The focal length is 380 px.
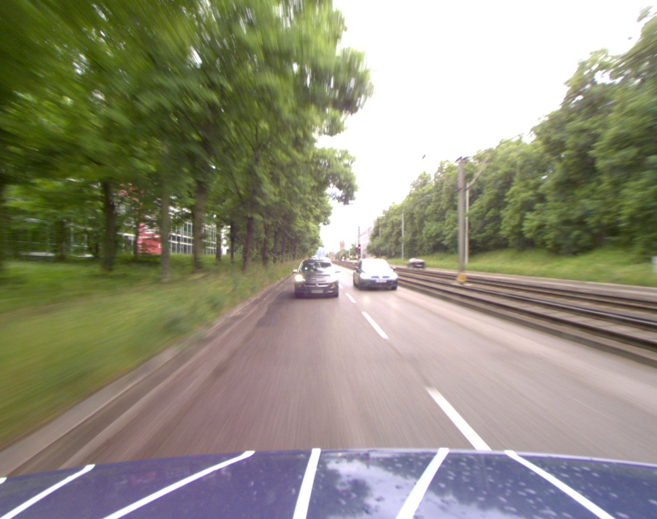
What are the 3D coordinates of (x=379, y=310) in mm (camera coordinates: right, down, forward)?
(1521, 1547, 11462)

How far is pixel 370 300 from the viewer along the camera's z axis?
1424 cm

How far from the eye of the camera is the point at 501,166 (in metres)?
46.6

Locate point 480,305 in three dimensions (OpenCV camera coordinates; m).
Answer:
(4.96, 1.52, 12.55)

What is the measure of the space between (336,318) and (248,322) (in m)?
2.35

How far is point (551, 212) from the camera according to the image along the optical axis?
35566mm

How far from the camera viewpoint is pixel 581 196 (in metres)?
32.4

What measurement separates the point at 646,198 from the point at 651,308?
54.6ft

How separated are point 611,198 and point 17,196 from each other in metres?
35.5

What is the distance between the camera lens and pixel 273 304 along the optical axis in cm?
1327

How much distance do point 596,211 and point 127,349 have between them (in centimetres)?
3463

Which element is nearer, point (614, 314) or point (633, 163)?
point (614, 314)

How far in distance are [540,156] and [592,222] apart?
1292 cm

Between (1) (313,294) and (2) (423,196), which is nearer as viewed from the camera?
(1) (313,294)

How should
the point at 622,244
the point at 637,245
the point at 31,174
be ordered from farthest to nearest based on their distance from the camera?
the point at 622,244, the point at 637,245, the point at 31,174

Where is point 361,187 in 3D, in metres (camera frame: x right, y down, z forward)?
(1.57, -3.48, 18.45)

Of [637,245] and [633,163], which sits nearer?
[633,163]

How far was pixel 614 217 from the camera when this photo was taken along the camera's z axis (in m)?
27.8

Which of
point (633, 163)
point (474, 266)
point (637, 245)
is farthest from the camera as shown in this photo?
point (474, 266)

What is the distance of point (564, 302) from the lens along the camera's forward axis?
13.5 metres

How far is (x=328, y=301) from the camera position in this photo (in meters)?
14.0

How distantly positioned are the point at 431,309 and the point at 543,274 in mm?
24217

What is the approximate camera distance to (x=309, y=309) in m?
11.8
